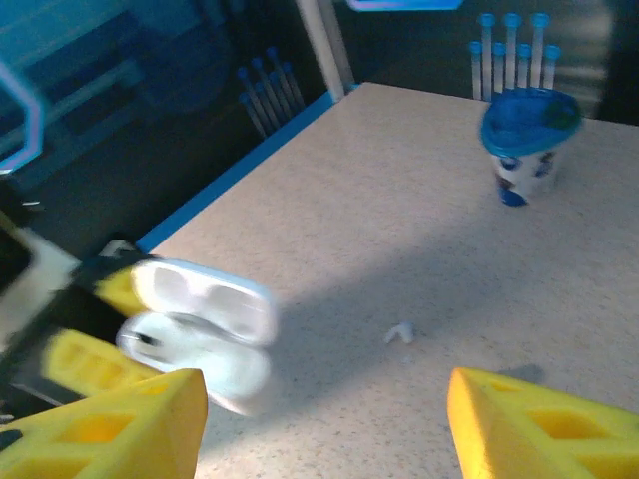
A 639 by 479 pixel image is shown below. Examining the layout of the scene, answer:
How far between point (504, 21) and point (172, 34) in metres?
0.498

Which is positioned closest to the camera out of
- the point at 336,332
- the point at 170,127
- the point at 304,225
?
the point at 336,332

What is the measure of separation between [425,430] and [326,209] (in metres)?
0.332

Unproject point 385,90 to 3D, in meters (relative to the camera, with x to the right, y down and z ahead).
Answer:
(0.126, -0.298, 0.757)

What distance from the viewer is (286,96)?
79.8 cm

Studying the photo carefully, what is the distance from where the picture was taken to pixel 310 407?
38.5 cm

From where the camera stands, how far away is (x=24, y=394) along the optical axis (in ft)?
0.521

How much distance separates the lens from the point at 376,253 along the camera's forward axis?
490mm

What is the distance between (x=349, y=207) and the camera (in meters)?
0.565

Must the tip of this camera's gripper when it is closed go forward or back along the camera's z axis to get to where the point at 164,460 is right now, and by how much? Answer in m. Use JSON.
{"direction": "back", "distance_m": 0.022}

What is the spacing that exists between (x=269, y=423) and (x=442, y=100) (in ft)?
1.885

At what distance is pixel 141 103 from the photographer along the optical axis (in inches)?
24.78

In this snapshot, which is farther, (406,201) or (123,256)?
(406,201)

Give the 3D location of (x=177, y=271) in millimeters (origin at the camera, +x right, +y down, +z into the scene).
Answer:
(-53, 10, 144)

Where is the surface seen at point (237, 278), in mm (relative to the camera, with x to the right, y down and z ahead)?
(-30, 12, 138)

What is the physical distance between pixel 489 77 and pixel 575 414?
0.637m

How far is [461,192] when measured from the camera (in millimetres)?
511

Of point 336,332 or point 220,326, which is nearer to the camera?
point 220,326

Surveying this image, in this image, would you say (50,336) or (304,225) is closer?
(50,336)

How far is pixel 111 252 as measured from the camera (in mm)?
206

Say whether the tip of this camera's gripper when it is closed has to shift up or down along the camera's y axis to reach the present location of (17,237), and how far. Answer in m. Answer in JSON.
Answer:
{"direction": "up", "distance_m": 0.037}

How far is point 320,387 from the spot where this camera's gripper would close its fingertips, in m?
0.323

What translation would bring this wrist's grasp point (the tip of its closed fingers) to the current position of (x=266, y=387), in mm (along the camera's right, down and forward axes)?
(-20, 15, 41)

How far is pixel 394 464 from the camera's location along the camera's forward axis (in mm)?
327

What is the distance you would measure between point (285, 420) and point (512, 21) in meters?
0.571

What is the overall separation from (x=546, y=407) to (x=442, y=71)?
687 mm

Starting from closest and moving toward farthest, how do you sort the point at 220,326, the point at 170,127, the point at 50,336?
1. the point at 220,326
2. the point at 50,336
3. the point at 170,127
